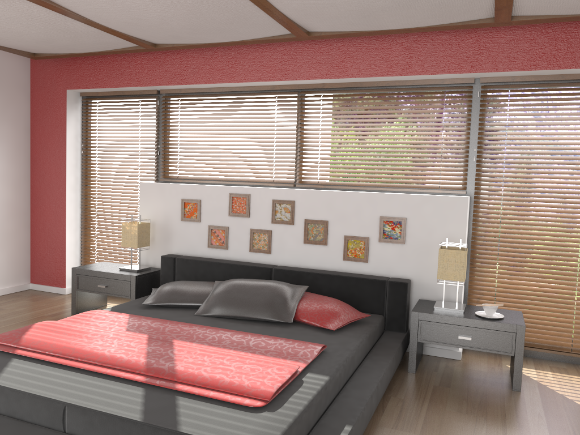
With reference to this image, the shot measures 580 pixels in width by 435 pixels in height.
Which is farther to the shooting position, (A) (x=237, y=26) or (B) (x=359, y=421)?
(A) (x=237, y=26)

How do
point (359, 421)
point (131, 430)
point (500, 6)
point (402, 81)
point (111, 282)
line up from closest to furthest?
point (131, 430), point (359, 421), point (500, 6), point (402, 81), point (111, 282)

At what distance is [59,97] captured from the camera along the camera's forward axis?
513 cm

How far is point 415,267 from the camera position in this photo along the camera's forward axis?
3.79 m

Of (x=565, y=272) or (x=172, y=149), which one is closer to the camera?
(x=565, y=272)

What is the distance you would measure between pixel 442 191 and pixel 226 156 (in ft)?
6.41

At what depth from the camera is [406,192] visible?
4089 mm

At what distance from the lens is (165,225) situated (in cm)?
461

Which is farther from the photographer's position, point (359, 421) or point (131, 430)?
point (359, 421)

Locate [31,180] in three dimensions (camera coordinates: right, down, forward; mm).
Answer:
(-2744, -394, 5330)

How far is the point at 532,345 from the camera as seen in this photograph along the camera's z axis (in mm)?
3777

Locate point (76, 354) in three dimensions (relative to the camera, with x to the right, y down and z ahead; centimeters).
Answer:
(-108, 69, 254)

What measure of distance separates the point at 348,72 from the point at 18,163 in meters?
3.53

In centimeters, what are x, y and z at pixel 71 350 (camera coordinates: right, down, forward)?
(-113, 68, 258)

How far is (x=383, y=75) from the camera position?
390 cm

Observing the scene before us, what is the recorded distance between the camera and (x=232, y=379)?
2.28 m

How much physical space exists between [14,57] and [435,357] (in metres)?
4.88

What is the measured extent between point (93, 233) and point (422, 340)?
3.60 meters

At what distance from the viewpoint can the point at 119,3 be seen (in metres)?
3.17

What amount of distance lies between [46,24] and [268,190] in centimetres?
206

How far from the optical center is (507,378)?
3.37 metres

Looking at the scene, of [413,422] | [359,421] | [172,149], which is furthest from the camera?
[172,149]

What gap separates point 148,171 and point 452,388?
3409 millimetres
